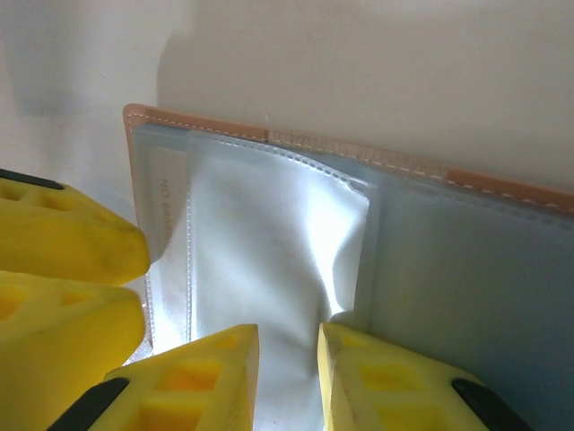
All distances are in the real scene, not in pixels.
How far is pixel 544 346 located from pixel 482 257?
1.8 cm

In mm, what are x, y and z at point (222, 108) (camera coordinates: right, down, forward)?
(-17, -29, 95)

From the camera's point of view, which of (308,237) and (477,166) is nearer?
(477,166)

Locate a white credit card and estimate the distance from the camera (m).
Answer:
(168,202), 0.114 m

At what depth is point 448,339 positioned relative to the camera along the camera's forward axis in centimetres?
7.2

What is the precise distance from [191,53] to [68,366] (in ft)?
0.268

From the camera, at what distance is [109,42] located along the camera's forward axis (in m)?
0.119

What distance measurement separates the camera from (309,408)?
103 millimetres

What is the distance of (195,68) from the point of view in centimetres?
9.8

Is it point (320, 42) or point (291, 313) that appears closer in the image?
point (320, 42)

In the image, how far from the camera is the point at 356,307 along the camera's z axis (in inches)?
3.28

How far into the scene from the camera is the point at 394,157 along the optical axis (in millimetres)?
70

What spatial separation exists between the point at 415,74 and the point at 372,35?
1.2 cm

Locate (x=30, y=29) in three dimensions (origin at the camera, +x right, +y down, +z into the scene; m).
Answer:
(-0.110, -0.081, 0.151)

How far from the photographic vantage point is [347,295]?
84 millimetres

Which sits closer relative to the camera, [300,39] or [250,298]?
[300,39]

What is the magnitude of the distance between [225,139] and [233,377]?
0.191ft

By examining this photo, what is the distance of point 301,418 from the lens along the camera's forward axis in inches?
4.18
